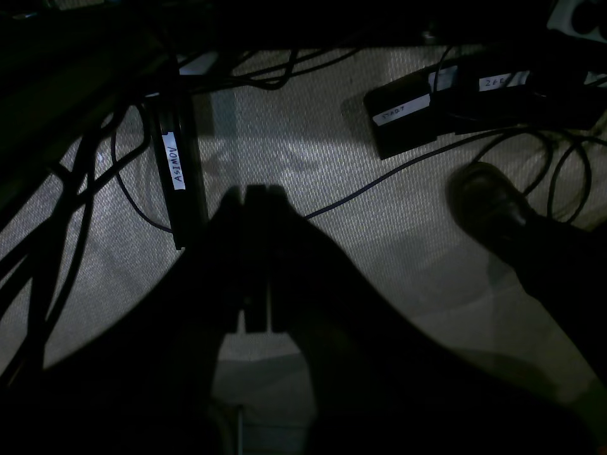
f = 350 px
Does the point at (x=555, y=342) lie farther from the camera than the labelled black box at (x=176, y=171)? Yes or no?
Yes.
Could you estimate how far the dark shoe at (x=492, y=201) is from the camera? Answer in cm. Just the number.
60.4
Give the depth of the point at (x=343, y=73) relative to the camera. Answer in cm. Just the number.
50.8
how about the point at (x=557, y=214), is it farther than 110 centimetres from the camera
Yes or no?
No.
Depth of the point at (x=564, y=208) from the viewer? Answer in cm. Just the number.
66.0
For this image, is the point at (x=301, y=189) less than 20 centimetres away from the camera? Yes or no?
No.
